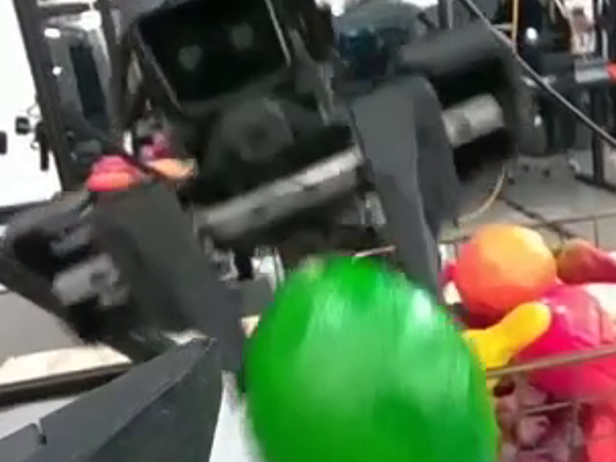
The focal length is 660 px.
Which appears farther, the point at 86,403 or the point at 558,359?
the point at 558,359

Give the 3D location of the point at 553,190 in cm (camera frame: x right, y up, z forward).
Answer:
(159.6, 26.7, 411.0)

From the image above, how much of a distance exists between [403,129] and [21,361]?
64.1 cm

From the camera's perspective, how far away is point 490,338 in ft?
0.924

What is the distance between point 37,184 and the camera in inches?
73.79

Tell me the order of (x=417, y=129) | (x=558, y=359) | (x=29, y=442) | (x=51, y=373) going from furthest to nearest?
1. (x=51, y=373)
2. (x=558, y=359)
3. (x=417, y=129)
4. (x=29, y=442)

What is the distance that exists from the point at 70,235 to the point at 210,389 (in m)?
0.123

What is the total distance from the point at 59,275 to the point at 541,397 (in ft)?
0.759

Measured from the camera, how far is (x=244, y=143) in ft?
0.710

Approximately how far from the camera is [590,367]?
29.3 cm

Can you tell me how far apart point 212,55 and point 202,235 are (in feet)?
0.182

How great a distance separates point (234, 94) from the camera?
21.7 cm

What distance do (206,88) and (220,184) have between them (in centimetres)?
3.0

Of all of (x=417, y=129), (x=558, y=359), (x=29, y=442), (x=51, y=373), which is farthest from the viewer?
(x=51, y=373)

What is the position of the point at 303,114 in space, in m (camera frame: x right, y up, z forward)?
(0.000, 0.037, 0.217)

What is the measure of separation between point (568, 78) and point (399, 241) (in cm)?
413.3

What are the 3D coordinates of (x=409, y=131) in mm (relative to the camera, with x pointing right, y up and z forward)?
(30, 29, 190)

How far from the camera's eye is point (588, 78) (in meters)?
3.907

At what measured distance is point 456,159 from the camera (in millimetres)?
219

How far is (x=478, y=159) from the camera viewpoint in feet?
0.735

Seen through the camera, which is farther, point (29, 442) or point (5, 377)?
point (5, 377)

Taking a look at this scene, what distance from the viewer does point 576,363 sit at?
0.293m

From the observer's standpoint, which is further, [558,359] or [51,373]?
[51,373]
